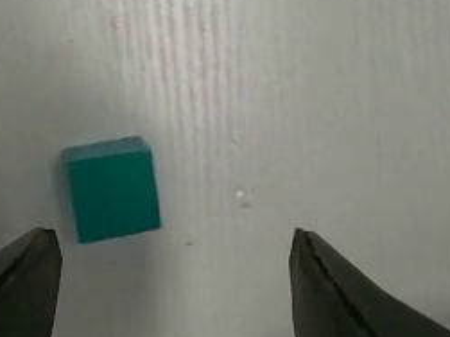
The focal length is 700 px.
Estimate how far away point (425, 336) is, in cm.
9.0
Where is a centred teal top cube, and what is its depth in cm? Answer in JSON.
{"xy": [113, 187], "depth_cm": 20.5}
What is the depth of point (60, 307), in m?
0.235
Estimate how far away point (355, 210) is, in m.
0.250
